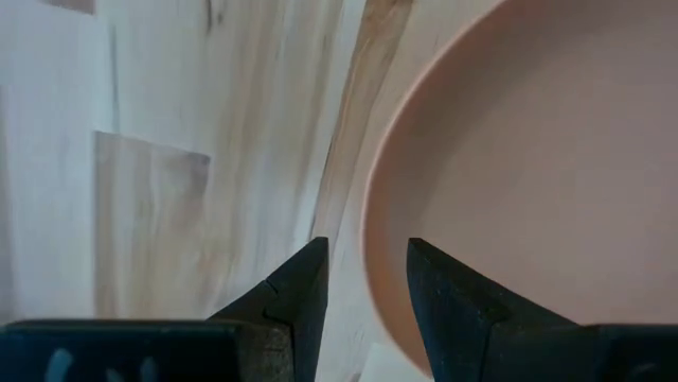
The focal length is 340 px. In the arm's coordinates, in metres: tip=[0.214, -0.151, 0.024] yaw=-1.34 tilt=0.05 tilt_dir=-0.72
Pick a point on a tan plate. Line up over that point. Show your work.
Tan plate: at (525, 169)
Going straight down, the gripper lands at: (363, 216)
Error right in the picture ≈ 0.072 m
Error up in the picture ≈ 0.016 m
Picture right, in the arm's axes = (cos(yaw), sin(yaw)) = (cos(-1.34), sin(-1.34)) = (0.229, -0.973)
Picture up, in the arm's axes = (-sin(yaw), cos(yaw)) = (0.973, 0.229)
Move = error right × picture right + error up × picture up = 0.072 × (0.229, -0.973) + 0.016 × (0.973, 0.229) = (0.032, -0.066) m
New position = tip + move = (0.214, -0.151) + (0.032, -0.066) = (0.246, -0.217) m
Distance to move = √(0.032² + (-0.066)²) = 0.073 m
Lined up to begin with (within 0.02 m)? 0.073 ≥ 0.02, so no
